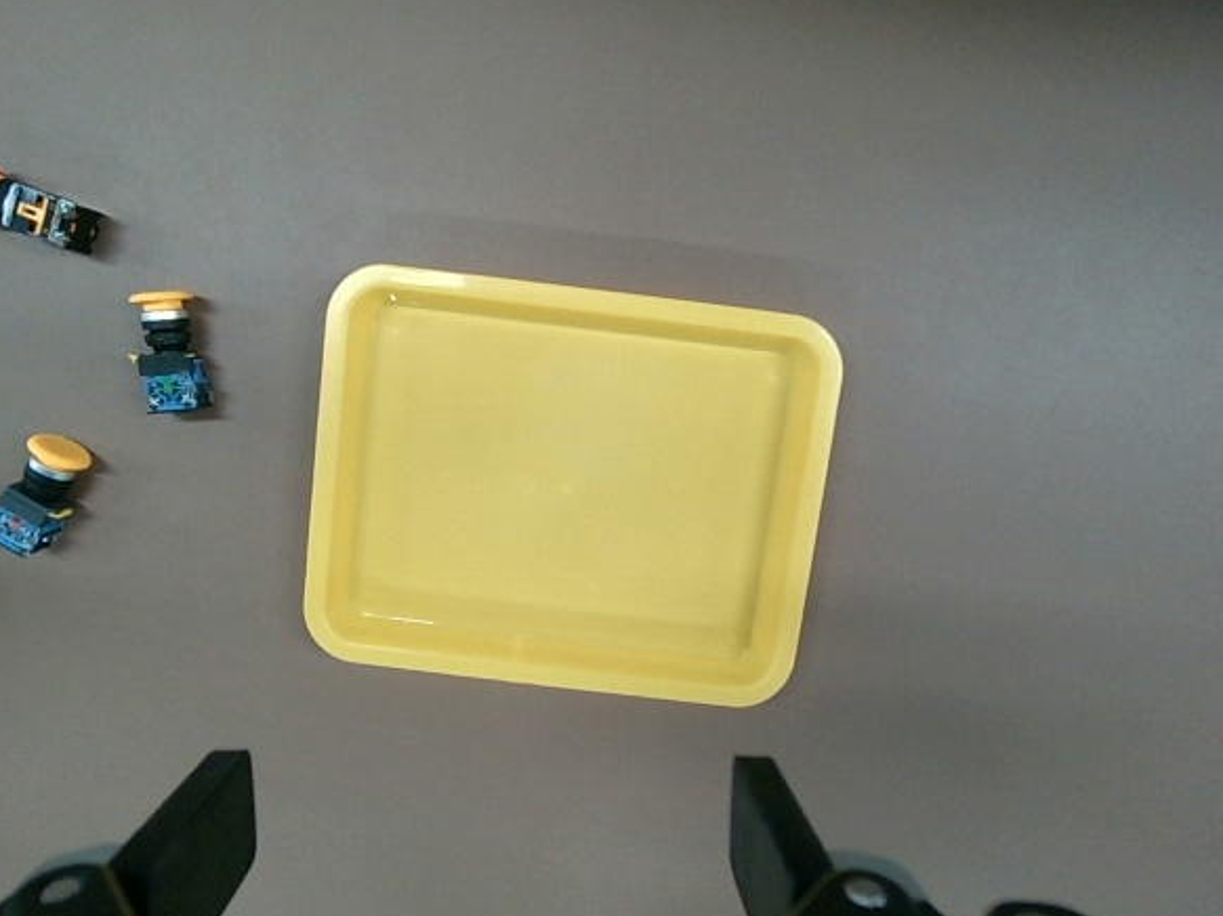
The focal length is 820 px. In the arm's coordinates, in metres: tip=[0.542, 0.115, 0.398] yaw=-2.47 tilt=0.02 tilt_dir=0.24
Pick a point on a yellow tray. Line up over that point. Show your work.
Yellow tray: pixel (566, 482)
Going straight down, the gripper lands at: (547, 504)
Error right in the picture ≈ 0.014 m
Error up in the picture ≈ 0.016 m
Picture right, in the arm's axes = (cos(yaw), sin(yaw)) = (cos(-2.47), sin(-2.47)) = (-0.783, -0.622)
Picture up, in the arm's axes = (-sin(yaw), cos(yaw)) = (0.622, -0.783)
Move = error right · picture right + error up · picture up = 0.014 · (-0.783, -0.622) + 0.016 · (0.622, -0.783) = (-0.001, -0.021) m
New position = tip + move = (0.542, 0.115) + (-0.001, -0.021) = (0.541, 0.094) m
Length of the move = √((-0.001)² + (-0.021)²) = 0.021 m
Lined up before moving (within 0.02 m)? 0.021 ≥ 0.02, so no
